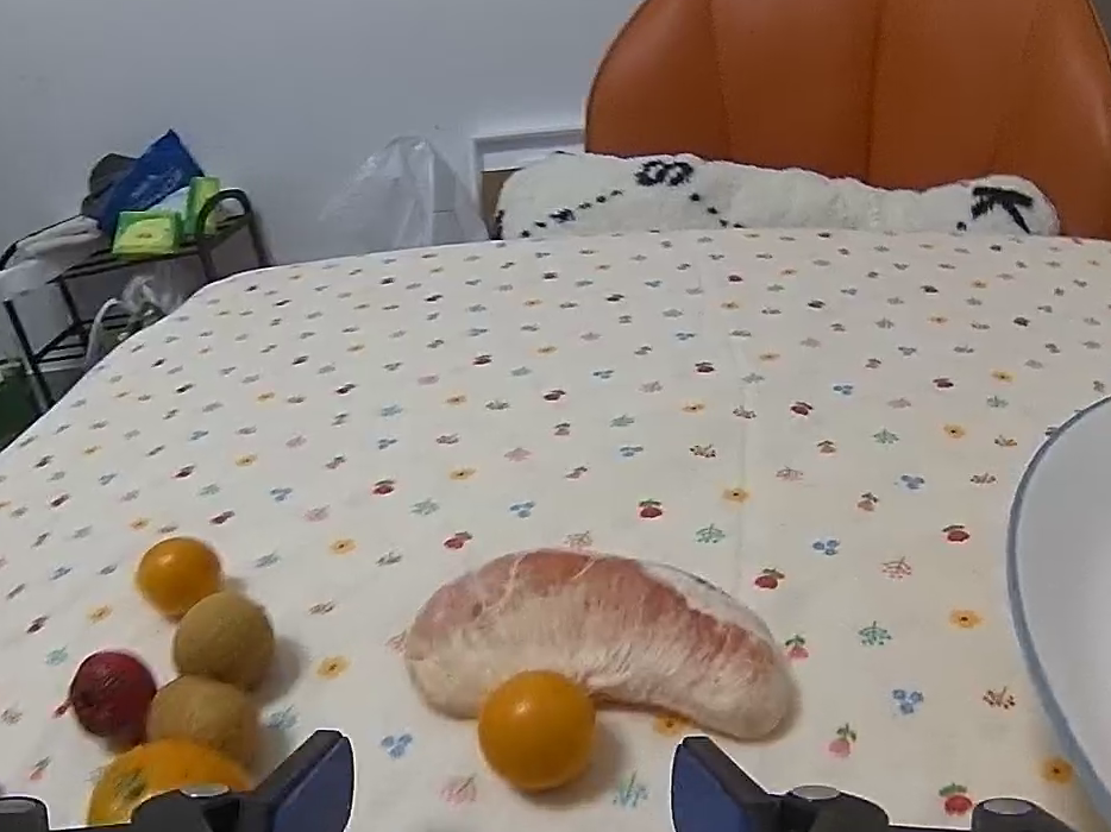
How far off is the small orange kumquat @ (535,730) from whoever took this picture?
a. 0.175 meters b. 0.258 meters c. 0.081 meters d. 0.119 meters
a

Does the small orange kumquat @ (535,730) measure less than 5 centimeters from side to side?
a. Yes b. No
a

